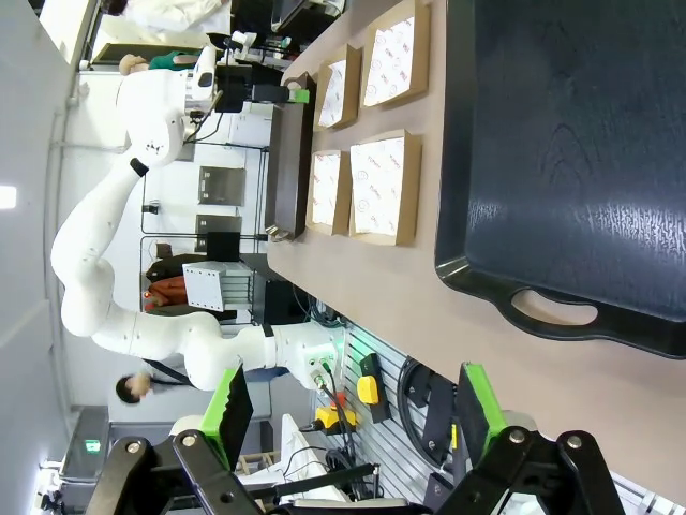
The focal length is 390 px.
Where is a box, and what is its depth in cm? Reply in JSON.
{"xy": [384, 161], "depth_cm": 51.9}
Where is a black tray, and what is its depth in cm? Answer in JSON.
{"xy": [563, 176], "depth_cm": 28.1}
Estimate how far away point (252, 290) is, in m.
2.011
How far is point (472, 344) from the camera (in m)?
0.387
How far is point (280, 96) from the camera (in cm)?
65.2
